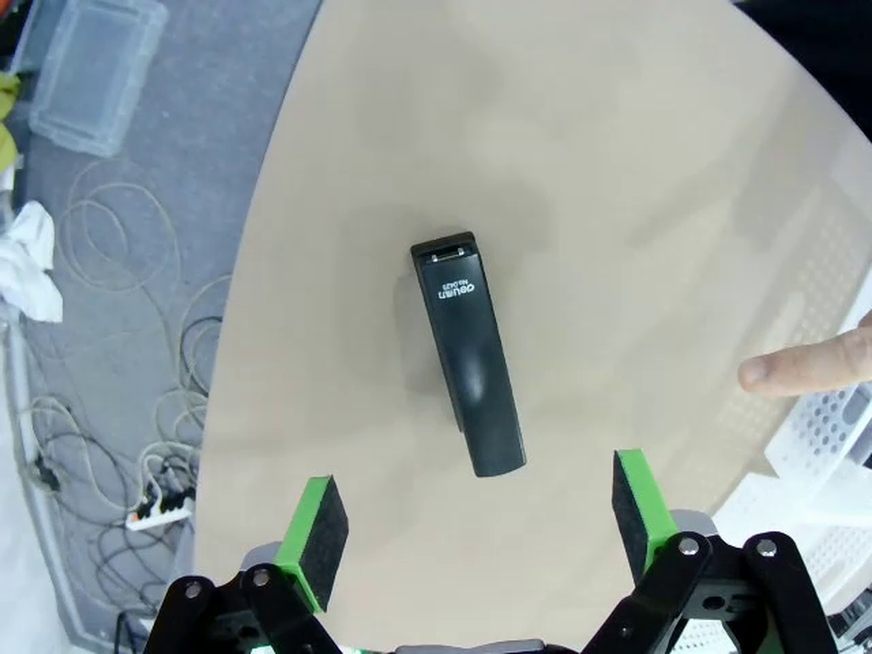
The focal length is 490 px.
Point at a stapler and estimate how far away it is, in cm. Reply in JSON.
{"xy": [470, 354], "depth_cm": 22.0}
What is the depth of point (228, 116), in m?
1.00
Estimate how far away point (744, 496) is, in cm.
35.6
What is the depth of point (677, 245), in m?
0.26
